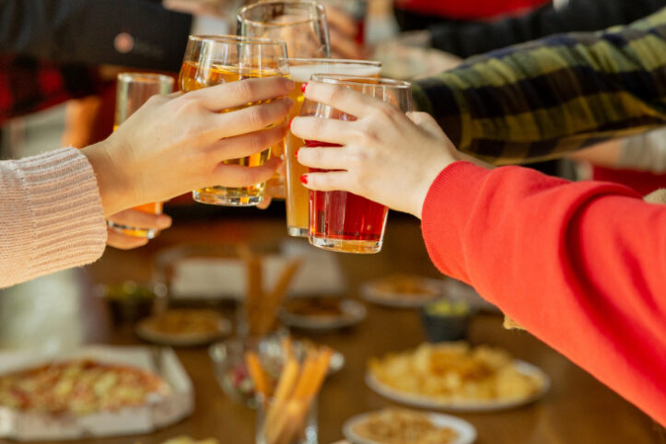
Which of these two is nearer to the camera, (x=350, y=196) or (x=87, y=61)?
(x=350, y=196)

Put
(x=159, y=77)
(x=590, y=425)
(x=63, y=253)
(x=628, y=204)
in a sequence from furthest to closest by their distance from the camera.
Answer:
(x=590, y=425) → (x=159, y=77) → (x=63, y=253) → (x=628, y=204)

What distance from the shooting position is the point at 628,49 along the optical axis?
1.29m

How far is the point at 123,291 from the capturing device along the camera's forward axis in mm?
2073

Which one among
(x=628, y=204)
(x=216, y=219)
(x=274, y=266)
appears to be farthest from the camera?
(x=216, y=219)

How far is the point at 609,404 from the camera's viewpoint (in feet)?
5.18

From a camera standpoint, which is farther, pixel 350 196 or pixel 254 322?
pixel 254 322

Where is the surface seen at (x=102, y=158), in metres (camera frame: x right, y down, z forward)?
(-0.21, -0.06, 0.89)

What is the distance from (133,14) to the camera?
1735mm

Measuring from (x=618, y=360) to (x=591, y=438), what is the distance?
78cm

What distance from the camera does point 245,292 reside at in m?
1.98

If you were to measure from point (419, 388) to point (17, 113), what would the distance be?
3.73 feet

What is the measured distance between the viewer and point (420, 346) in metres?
1.87

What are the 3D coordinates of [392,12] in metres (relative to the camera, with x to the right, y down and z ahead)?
(0.18, -0.62, 2.90)

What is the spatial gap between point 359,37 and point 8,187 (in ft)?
2.95

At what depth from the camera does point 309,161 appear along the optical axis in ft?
2.73

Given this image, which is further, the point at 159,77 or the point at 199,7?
the point at 199,7

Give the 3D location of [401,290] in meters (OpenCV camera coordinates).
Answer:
(0.16, 0.16, 2.31)

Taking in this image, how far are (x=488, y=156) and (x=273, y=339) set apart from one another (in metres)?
0.58

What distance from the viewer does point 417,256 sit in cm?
270

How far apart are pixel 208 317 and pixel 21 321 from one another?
0.39 m

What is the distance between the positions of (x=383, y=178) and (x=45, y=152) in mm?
315

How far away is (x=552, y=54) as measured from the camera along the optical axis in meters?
1.26
